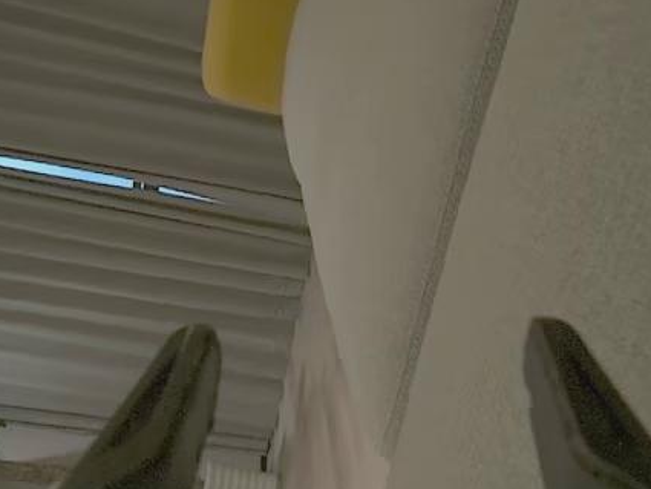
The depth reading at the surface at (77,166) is 12.2 feet.
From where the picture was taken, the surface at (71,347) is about 13.0 feet away.
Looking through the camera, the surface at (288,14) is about 8.9 feet away.
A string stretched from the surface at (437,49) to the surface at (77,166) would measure 11.0 feet.
